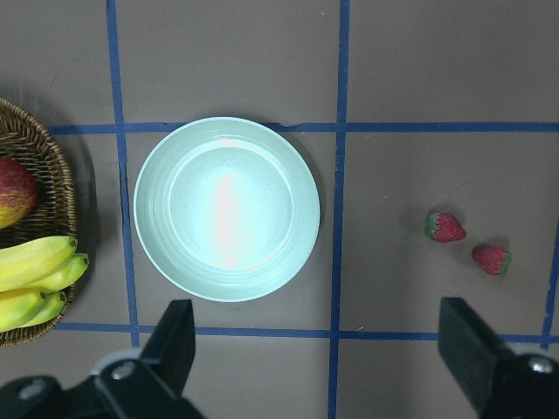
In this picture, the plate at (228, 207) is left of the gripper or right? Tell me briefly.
My answer: left.
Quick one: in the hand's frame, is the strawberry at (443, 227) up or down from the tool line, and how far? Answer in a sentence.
It's 33 millimetres down.
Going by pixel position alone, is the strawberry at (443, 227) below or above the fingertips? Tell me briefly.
The strawberry at (443, 227) appears above the fingertips in the image.
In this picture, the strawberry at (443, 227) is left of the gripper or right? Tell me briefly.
My answer: right.
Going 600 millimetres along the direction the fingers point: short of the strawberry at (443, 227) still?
no
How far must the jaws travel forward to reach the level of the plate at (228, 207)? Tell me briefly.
Around 284 millimetres to go.
